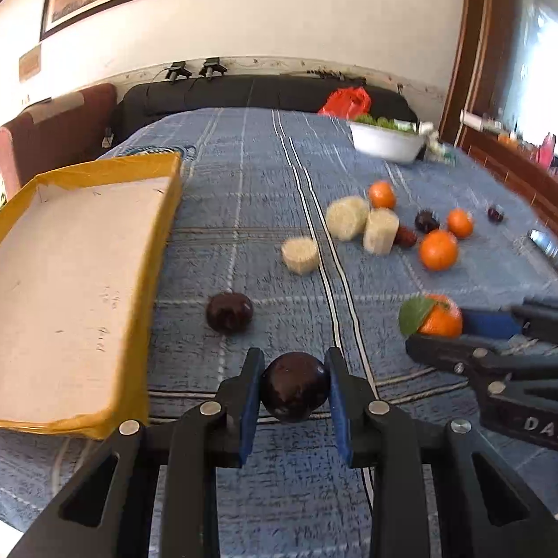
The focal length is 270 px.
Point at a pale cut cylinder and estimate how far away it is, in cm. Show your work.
Pixel: (383, 222)
Endpoints: (365, 227), (395, 235)
Apparent size = √((395 − 365)² + (235 − 227)²) = 31 px
Real size ≈ 2.7 cm
Depth = focal length × real size ÷ apparent size = 270 × 2.7 ÷ 31 = 23.5 cm
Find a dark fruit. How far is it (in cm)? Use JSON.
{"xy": [294, 385], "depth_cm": 9.8}
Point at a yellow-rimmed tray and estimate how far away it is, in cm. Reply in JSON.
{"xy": [65, 347], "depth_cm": 12.8}
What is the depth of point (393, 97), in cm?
130.8
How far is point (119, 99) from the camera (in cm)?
124.6
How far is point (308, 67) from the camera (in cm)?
132.3
